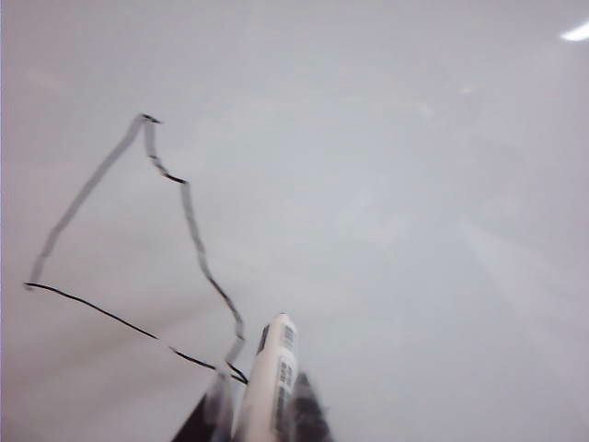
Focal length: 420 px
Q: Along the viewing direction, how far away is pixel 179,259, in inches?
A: 12.6 in
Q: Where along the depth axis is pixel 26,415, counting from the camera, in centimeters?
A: 34.9 cm
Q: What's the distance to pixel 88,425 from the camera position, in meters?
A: 0.348 m
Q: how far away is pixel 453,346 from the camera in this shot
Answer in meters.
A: 0.285 m
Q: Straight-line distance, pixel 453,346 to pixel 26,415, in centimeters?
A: 34.8 cm
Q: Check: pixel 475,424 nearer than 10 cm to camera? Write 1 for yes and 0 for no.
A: 0
